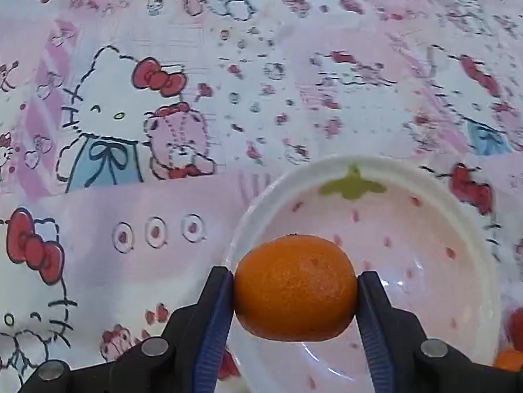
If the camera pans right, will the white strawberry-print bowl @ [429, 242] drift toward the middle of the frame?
yes
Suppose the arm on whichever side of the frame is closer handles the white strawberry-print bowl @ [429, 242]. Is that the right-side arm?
yes
